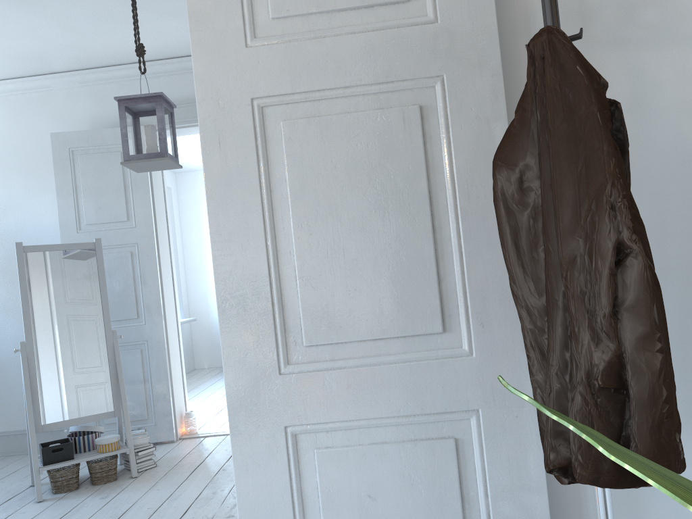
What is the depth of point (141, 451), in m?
3.825
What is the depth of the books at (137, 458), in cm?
383.9
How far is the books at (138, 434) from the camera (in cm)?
383.9
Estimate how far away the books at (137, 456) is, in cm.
384.4
